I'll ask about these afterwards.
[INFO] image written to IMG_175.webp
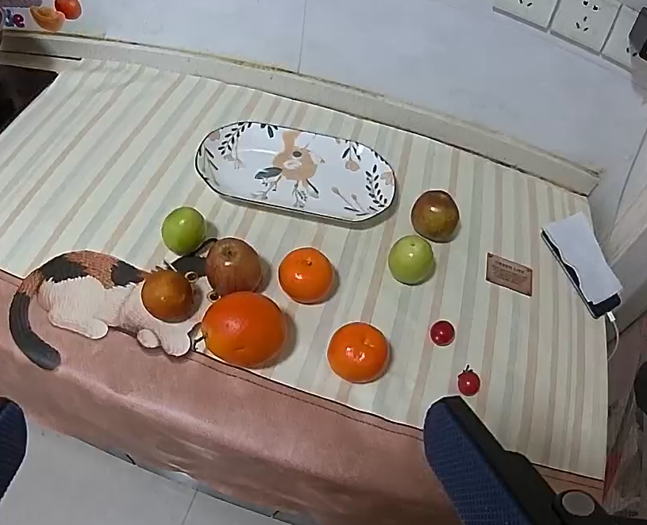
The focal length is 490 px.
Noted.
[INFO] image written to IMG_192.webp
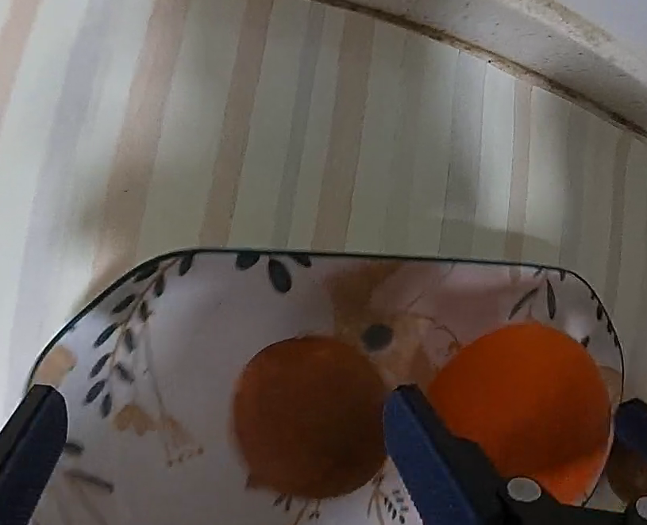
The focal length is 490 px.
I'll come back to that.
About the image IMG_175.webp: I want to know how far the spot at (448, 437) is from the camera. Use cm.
Looks like 10.7 cm.

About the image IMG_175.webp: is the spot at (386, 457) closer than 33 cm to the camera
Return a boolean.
False

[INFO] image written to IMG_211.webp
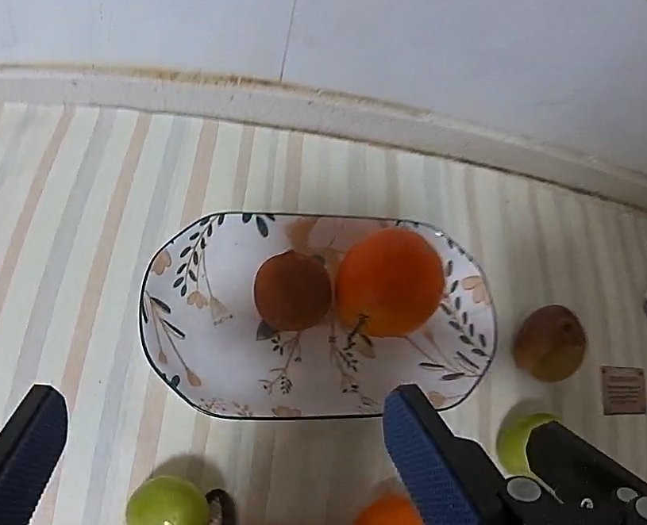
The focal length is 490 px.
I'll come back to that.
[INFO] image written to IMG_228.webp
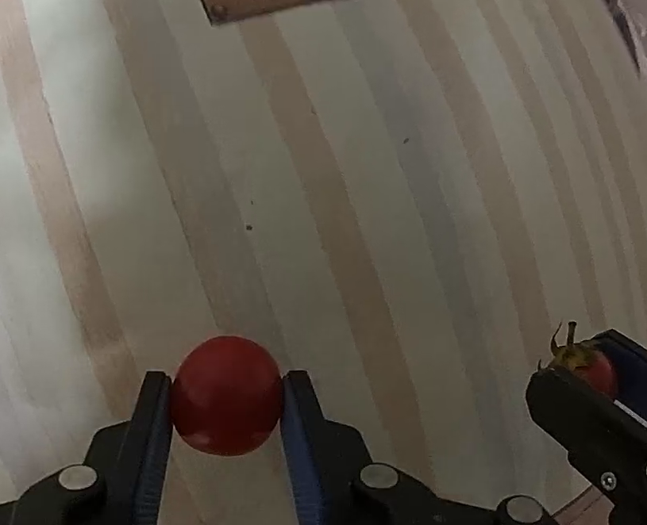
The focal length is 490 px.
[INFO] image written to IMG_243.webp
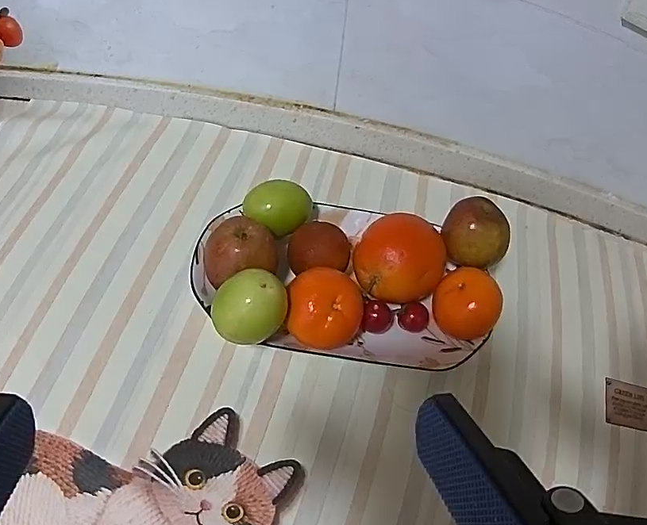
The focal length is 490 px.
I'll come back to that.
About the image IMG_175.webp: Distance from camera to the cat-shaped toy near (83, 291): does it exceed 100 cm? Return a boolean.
False

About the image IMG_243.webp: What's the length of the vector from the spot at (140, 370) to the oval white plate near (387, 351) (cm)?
My estimate is 20.8 cm.

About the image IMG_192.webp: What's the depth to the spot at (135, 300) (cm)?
I'd estimate 15.2 cm.

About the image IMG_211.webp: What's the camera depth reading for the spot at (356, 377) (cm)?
Maybe 35.9 cm.

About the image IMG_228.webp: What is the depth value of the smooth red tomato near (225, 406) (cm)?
11.1 cm from the camera.

